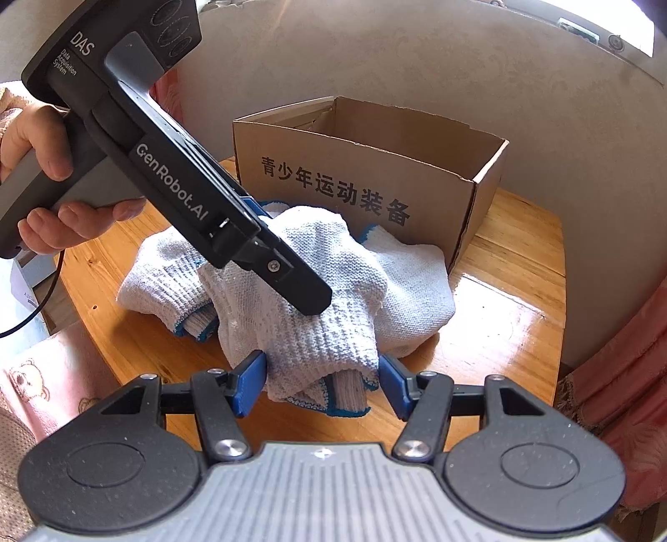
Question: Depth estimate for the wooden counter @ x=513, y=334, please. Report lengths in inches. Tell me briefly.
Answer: Somewhere near 9.5in.

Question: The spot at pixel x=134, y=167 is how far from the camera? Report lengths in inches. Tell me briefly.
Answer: Depth: 3.0in.

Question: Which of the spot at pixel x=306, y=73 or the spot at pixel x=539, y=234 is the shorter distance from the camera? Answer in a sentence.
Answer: The spot at pixel x=539, y=234 is nearer.

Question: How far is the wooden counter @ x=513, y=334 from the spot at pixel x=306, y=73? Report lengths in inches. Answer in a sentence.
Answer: I get 31.1in.

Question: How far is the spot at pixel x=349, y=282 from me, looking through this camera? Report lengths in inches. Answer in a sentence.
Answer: I'd say 6.1in.

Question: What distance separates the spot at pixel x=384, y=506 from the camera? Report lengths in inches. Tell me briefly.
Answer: 1.5in, roughly.

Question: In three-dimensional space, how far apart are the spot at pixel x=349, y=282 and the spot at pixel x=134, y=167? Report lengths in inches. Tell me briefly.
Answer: Around 4.3in, point to point.

